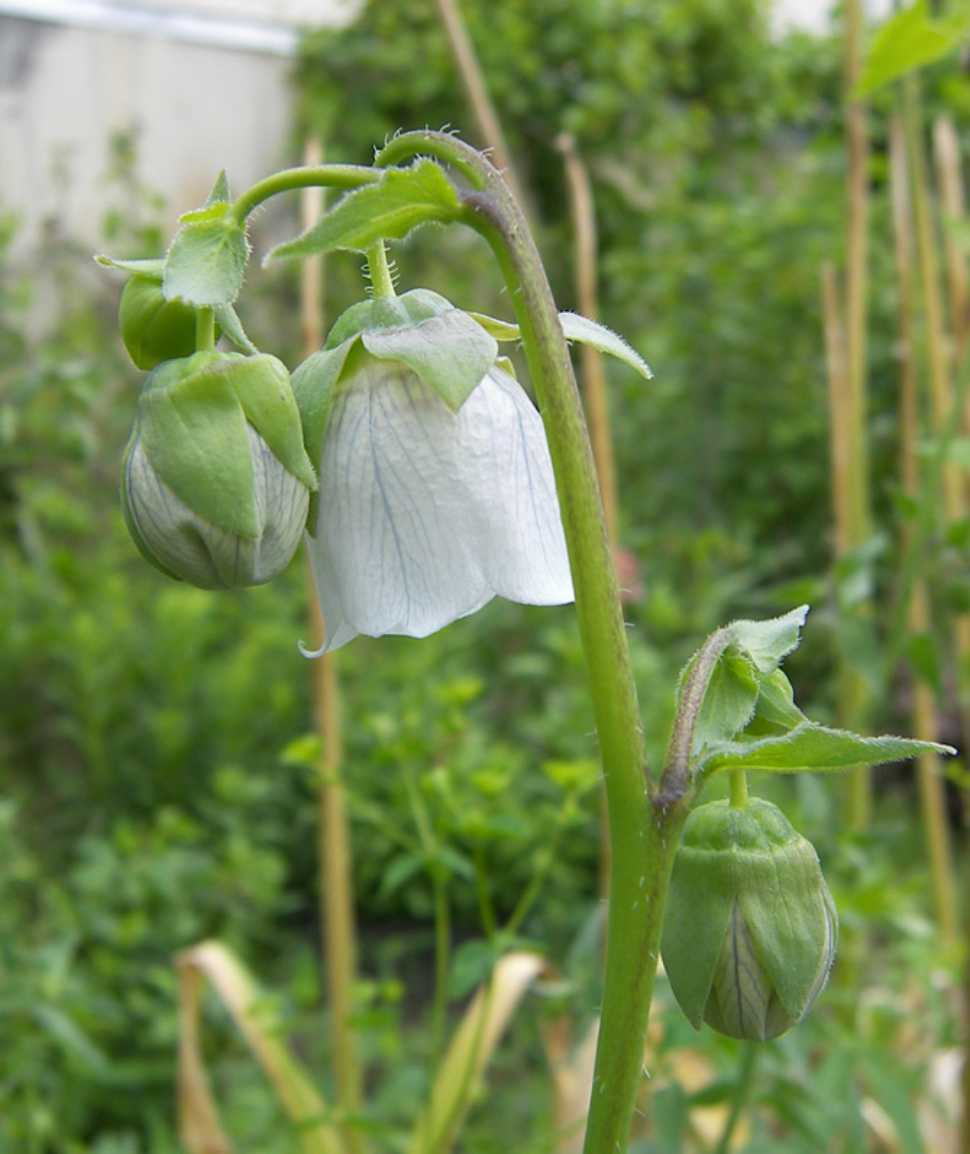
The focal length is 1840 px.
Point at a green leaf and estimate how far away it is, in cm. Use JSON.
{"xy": [815, 750], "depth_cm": 16.2}
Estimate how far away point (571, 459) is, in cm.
16.4
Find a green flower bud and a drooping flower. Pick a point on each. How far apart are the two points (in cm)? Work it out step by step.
Green flower bud: at (746, 921), depth ≈ 16.8 cm
Drooping flower: at (424, 477), depth ≈ 17.2 cm
Difference in the image plane ≈ 5.0 cm
Depth difference = 17.2 - 16.8 = 0.4 cm
Distance = sqrt(difference in the image plane^2 + depth difference^2) = sqrt(5.0^2 + 0.4^2) = 5.0 cm
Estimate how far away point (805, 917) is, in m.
0.17
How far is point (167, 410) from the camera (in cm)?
16.5
